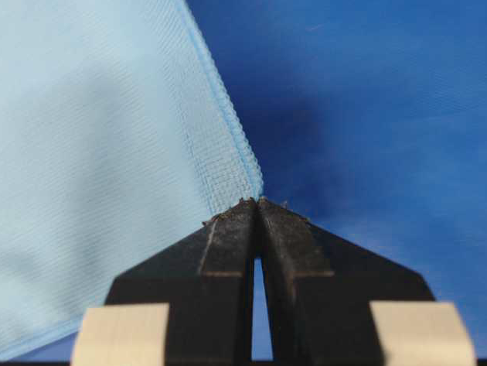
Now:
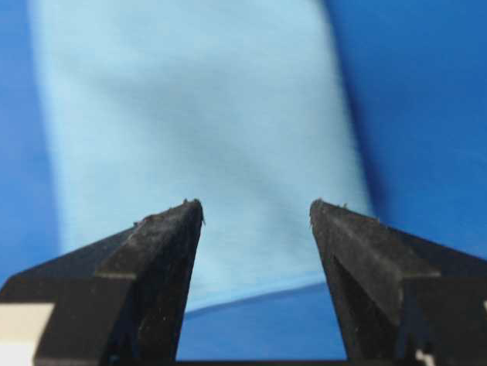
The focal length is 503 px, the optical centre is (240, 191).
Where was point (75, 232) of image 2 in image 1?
out of view
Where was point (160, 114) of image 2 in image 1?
out of view
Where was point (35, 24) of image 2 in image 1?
out of view
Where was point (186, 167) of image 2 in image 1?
out of view
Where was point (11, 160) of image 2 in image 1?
out of view
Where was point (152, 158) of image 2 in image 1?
out of view
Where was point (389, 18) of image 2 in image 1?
out of view
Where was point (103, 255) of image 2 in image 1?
on the gripper
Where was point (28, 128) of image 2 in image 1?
out of view
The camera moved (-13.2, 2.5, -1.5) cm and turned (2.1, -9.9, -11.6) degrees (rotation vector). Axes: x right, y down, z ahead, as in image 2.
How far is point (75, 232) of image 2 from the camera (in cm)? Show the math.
Same point in image 1: out of view, so can't triangulate
Depth by eye ~ 24.6 cm
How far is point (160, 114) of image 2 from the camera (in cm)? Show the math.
Same point in image 1: out of view, so can't triangulate
Depth by eye ~ 24.6 cm
